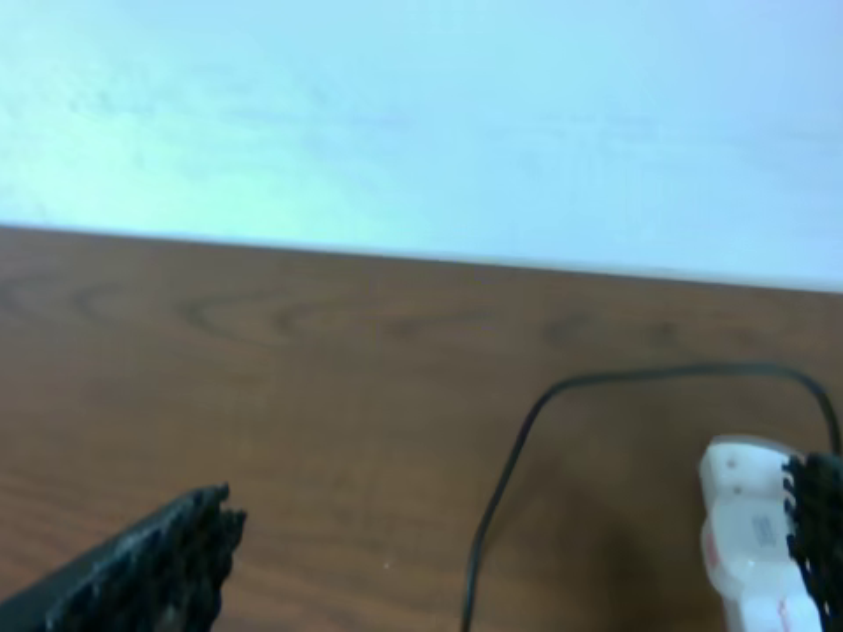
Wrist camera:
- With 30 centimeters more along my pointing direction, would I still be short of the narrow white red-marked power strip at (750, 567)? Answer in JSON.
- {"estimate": false}
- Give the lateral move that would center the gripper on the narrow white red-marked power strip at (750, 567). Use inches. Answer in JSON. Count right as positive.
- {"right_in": 5.3}
